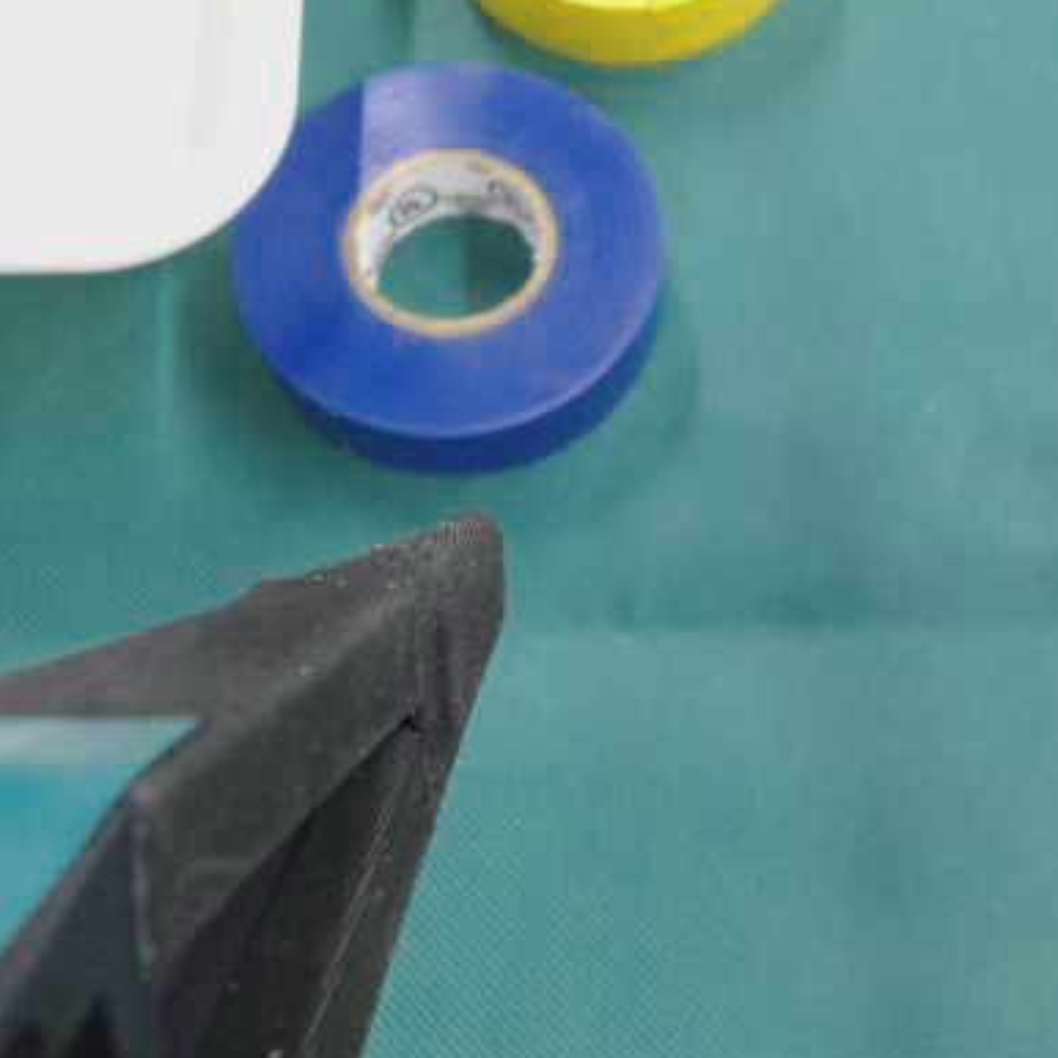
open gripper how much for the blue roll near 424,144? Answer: 2.9 in
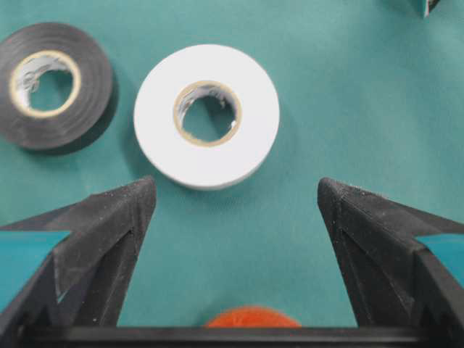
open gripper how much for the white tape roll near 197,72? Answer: 3.0 in
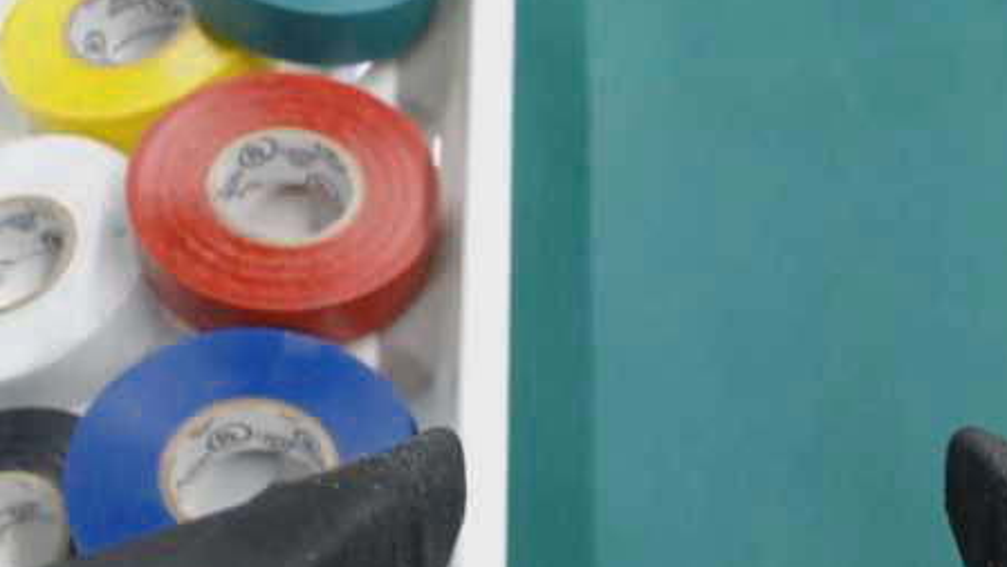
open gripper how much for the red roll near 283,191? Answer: 2.8 in
